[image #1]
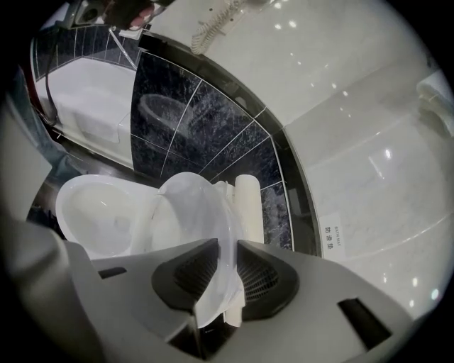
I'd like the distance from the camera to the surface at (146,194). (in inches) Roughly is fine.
17 inches

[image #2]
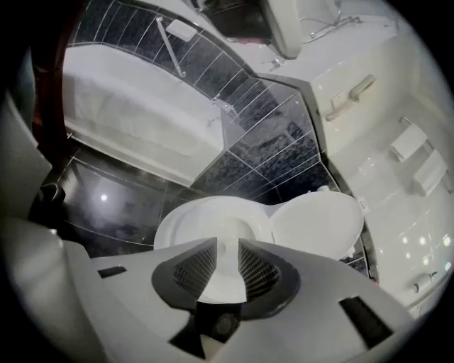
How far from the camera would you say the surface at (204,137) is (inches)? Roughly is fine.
20 inches

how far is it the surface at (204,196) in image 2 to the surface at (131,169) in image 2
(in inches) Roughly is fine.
21 inches

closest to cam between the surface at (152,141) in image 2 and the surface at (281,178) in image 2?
The surface at (152,141) in image 2

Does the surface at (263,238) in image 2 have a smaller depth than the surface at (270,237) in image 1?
No

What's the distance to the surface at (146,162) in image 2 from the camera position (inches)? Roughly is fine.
21 inches

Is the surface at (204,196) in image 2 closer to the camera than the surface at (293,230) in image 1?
No

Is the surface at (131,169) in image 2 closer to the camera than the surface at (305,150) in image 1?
No

